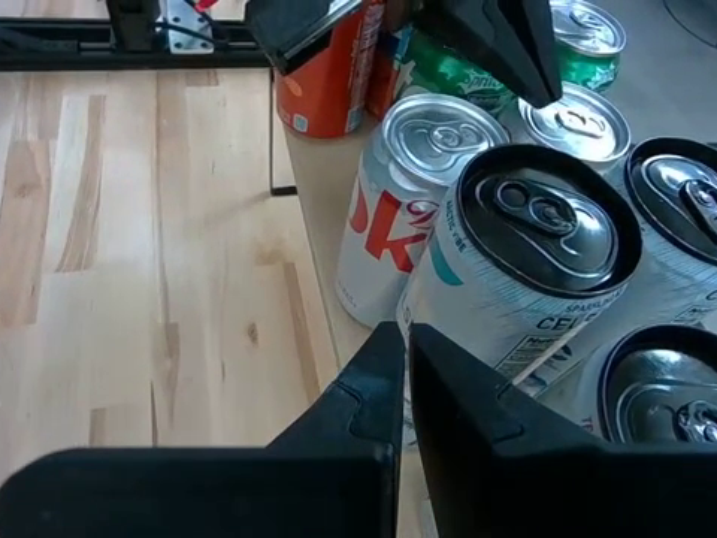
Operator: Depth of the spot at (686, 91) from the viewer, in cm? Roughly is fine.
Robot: About 235 centimeters.
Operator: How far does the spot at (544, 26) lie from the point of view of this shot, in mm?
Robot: About 197 millimeters.
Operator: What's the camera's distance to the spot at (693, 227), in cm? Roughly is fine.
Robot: About 14 centimeters.
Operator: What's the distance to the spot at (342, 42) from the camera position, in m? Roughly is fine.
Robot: About 0.29 meters.
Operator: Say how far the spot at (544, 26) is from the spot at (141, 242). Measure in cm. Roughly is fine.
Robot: About 39 centimeters.
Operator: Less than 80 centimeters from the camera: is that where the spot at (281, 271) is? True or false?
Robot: True.
